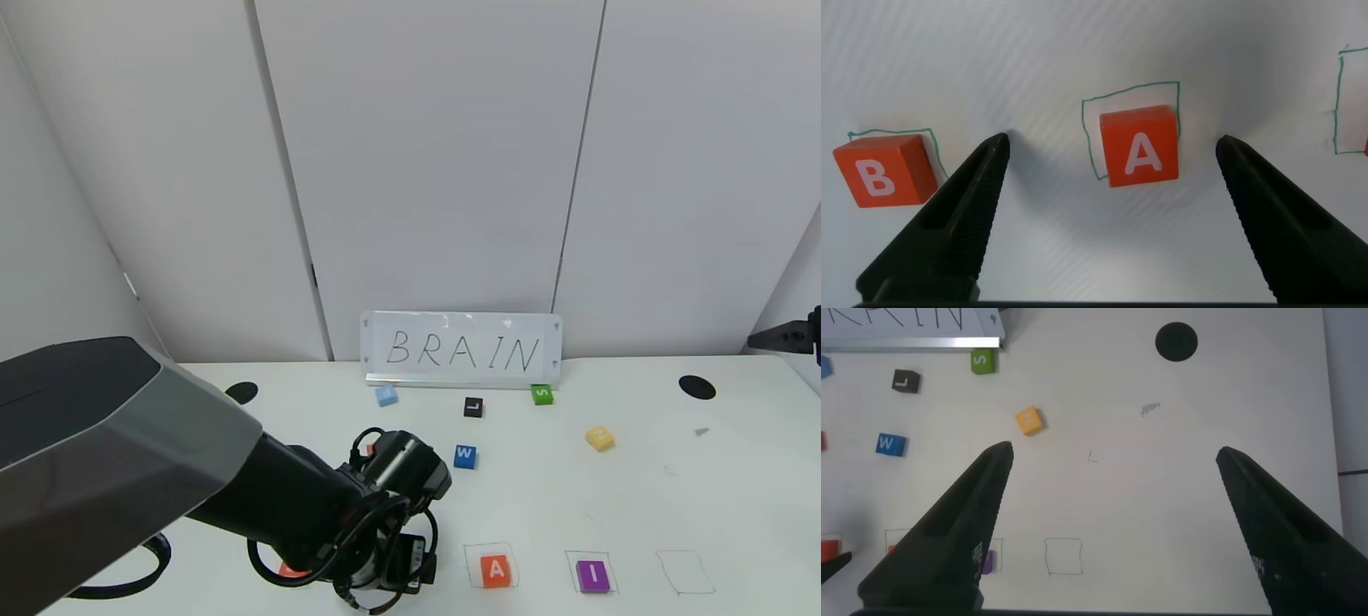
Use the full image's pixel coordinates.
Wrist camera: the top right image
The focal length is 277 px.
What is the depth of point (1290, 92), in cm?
11.6
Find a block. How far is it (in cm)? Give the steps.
Position in the image: (1141, 146)
Endpoints: (1136, 108), (1146, 181)
Size in pixels = √((1146 - 1136)² + (181 - 108)²) = 74 px
Real size ≈ 3.1 cm
Distance = focal length × real size / size in pixels = 277 × 3.1 / 74 = 11.6 cm
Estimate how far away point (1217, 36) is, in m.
0.108
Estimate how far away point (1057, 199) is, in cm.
13.9
